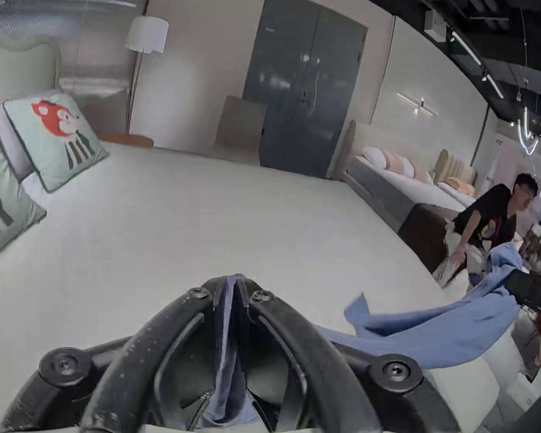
I wonder if the point at x=293, y=7 is further away from the camera than the point at x=195, y=188. -> yes
need distance the point at x=293, y=7 to the point at x=338, y=120
Answer in m. -> ~1.61 m
Depth estimate for the point at x=338, y=120, please. Answer in m. -> ~2.76 m
What's the 3D distance the point at x=403, y=283 to the point at x=290, y=242, in m? -> ~0.43 m
Is the distance from the camera to the point at x=365, y=139 greater than the distance to the point at x=403, y=283? -> yes
